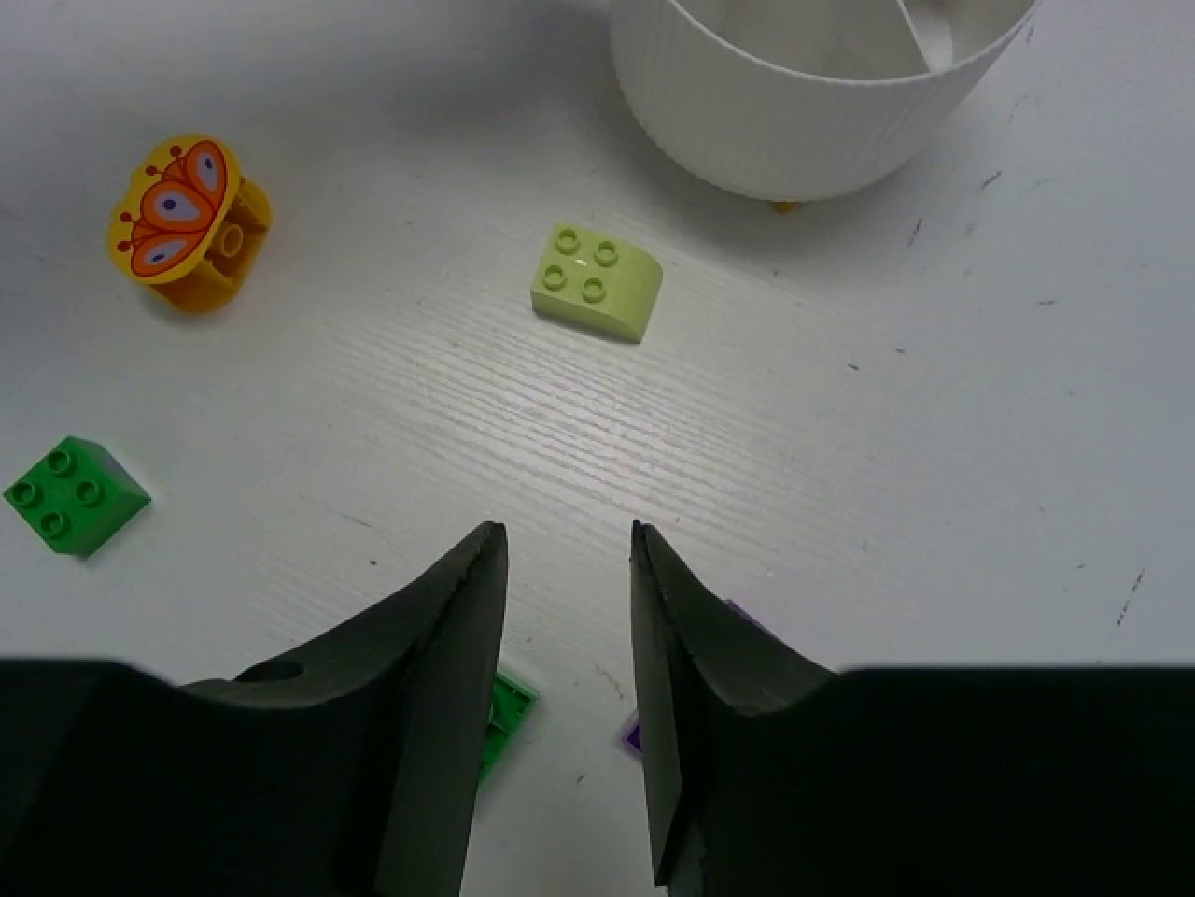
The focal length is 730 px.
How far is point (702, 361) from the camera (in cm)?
30.3
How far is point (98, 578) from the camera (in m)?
0.28
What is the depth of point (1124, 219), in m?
0.32
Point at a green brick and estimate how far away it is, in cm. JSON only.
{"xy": [77, 496], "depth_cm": 26.4}
